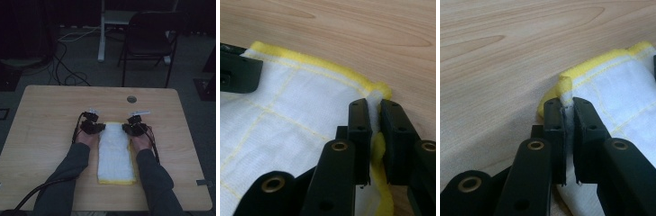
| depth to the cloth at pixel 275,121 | 4.2 inches |
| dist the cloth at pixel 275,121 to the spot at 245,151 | 0.8 inches |
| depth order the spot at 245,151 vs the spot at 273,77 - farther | The spot at 273,77 |
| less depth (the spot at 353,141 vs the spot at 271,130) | The spot at 353,141 |
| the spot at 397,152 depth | 2.8 inches |
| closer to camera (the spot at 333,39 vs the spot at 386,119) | The spot at 386,119 |
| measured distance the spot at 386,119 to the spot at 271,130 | 2.3 inches |
